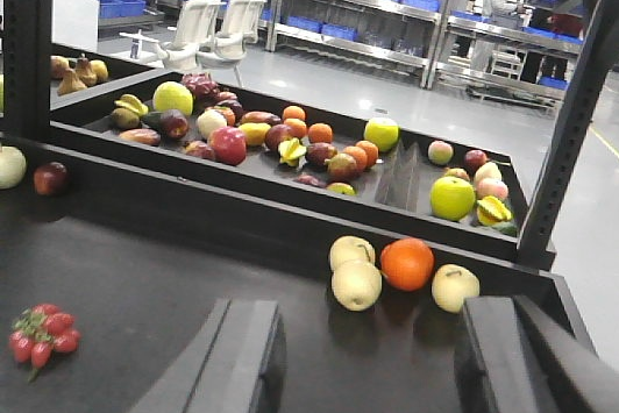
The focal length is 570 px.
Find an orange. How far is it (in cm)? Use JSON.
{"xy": [408, 263], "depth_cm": 98.6}
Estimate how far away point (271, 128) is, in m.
1.548
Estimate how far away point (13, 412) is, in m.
0.610
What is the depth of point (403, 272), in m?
0.984
